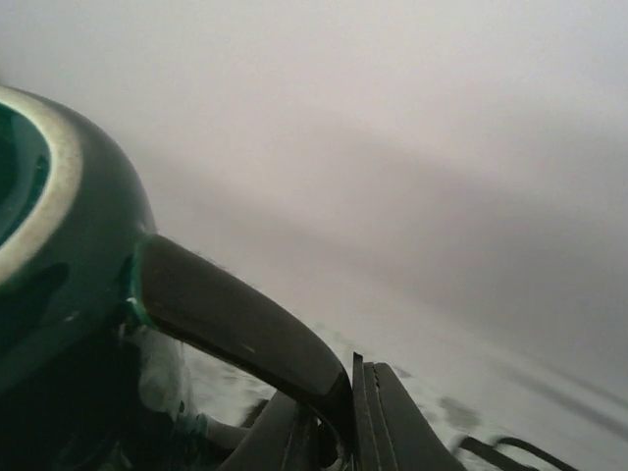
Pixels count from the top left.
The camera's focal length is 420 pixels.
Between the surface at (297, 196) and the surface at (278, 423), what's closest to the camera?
The surface at (278, 423).
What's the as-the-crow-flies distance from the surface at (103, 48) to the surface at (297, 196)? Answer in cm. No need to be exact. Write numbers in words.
Thirty-three centimetres.
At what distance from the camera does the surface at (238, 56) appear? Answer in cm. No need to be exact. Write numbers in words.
Forty-four centimetres.
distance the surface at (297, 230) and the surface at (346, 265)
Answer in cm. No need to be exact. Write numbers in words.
Eight centimetres.
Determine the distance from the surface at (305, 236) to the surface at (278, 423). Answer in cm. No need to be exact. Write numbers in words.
Forty-eight centimetres.
